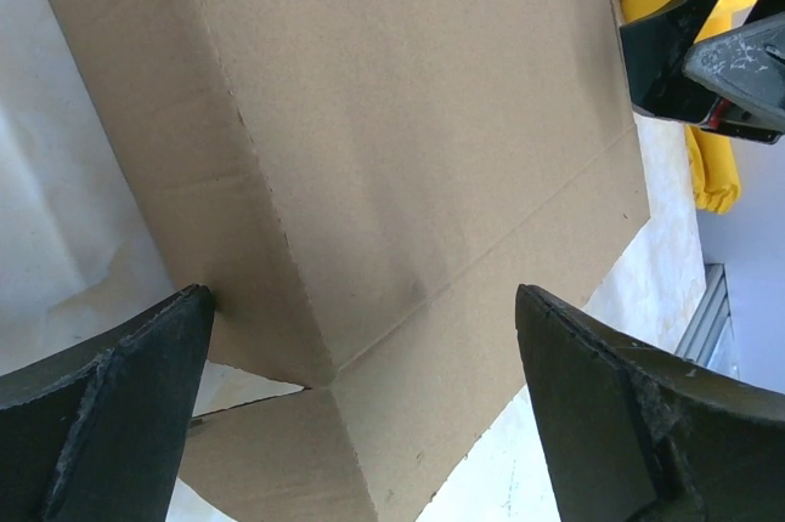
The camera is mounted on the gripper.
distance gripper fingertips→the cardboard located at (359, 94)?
Around 6 centimeters, I'd say.
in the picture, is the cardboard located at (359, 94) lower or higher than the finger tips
In the picture, the cardboard located at (359, 94) appears higher than the finger tips.
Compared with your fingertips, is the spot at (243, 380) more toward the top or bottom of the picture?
The spot at (243, 380) is nearer the bottom of the picture than the fingertips.
